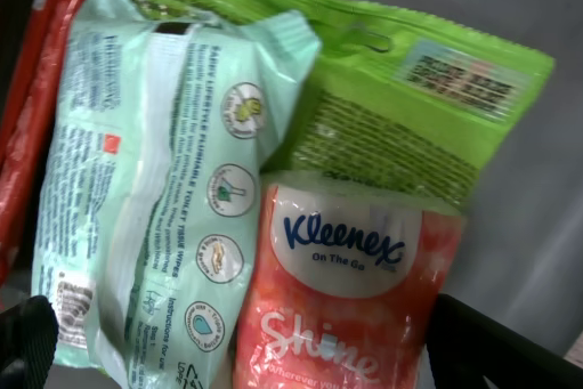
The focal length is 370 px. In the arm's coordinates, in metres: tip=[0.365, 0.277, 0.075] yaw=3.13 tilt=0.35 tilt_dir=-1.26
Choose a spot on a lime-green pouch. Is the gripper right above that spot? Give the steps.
Lime-green pouch: pixel (420, 91)
Going straight down, the gripper lands at: (240, 310)
Error right in the picture: about 0.053 m
Error up in the picture: about 0.061 m
Picture right, in the arm's axes = (cos(yaw), sin(yaw)) = (cos(3.13), sin(3.13)) = (-1.000, 0.012)
Picture up, in the arm's axes = (-sin(yaw), cos(yaw)) = (-0.012, -1.000)
Move = error right * picture right + error up * picture up = 0.053 * (-1.000, 0.012) + 0.061 * (-0.012, -1.000) = (-0.054, -0.060) m
New position = tip + move = (0.365, 0.277) + (-0.054, -0.060) = (0.311, 0.217) m
Distance to move = sqrt((-0.054)^2 + (-0.060)^2) = 0.081 m
Lined up (within 0.02 m)? 0.081 >= 0.02, so no
